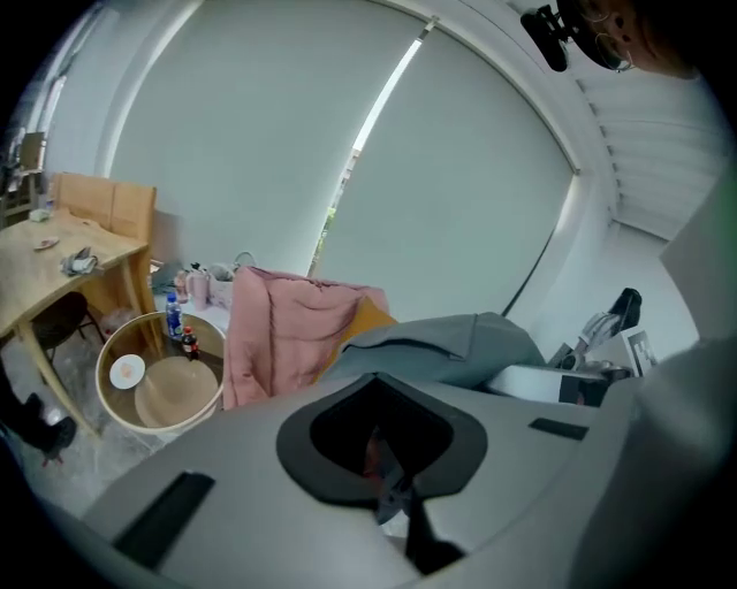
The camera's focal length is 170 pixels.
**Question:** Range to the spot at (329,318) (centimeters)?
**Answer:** 68.1 centimeters.

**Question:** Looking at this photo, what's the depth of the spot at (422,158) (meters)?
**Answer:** 0.737 meters.

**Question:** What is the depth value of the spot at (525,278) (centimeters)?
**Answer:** 135.9 centimeters.

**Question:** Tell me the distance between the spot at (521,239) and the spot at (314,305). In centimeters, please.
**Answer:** 160.1 centimeters.

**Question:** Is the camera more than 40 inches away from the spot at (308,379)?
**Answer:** No.

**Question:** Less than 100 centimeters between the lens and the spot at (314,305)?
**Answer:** Yes.

